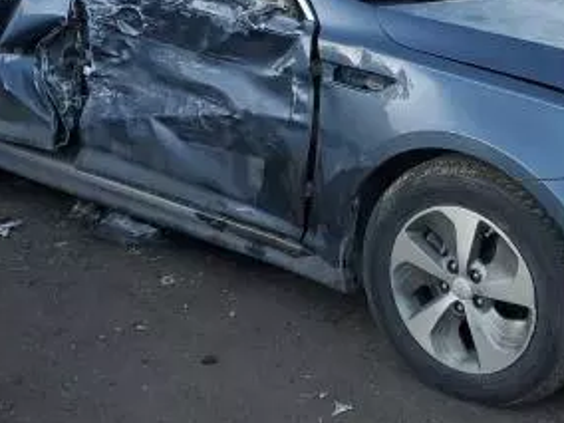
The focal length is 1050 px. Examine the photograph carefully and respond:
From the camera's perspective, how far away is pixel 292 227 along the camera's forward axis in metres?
3.38

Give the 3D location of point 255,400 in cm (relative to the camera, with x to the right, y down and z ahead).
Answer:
(-7, 55, 318)

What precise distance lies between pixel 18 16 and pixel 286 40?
1390mm

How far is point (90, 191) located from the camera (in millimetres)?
4110

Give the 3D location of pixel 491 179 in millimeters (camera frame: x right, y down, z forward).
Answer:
(565, -84, 2808)

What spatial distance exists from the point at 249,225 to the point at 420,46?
35.4 inches

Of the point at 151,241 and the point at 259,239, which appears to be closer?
the point at 259,239

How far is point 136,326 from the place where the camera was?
3.67 metres

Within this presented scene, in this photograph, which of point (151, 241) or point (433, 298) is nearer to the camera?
point (433, 298)

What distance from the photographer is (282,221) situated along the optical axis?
3.40 metres

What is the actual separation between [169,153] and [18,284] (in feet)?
2.68

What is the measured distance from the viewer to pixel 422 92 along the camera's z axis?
292 centimetres

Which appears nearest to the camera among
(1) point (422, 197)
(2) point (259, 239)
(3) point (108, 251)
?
(1) point (422, 197)

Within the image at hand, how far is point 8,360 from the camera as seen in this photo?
137 inches

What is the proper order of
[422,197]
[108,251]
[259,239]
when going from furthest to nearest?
[108,251] → [259,239] → [422,197]

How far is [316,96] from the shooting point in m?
3.20

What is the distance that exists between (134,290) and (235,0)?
3.82 feet

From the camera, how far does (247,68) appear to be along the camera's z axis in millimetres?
3361

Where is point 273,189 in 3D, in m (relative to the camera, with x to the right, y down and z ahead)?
(-0.03, -0.07, 3.38)

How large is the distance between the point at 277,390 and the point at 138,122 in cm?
112

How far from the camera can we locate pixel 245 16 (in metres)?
3.35

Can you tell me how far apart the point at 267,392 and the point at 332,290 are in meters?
0.63

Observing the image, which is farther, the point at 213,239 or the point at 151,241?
the point at 151,241
